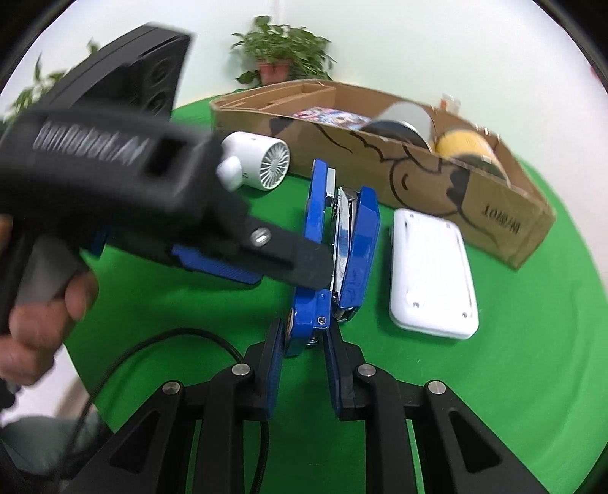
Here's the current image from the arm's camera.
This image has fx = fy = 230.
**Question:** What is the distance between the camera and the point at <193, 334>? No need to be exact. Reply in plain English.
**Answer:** The distance from the camera to the point at <193, 334> is 13 cm.

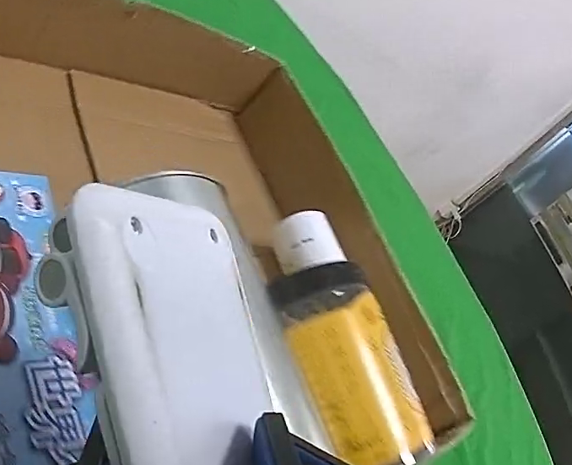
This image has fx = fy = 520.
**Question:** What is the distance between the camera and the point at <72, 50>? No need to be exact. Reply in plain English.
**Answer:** The distance from the camera to the point at <72, 50> is 35 cm.

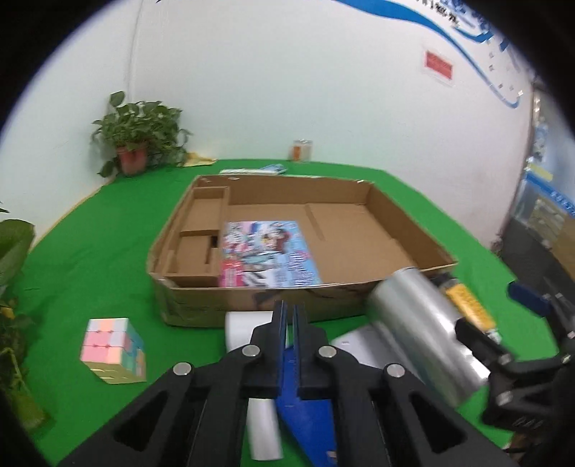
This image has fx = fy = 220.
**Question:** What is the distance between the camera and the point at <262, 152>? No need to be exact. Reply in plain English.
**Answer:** The distance from the camera to the point at <262, 152> is 97 cm.

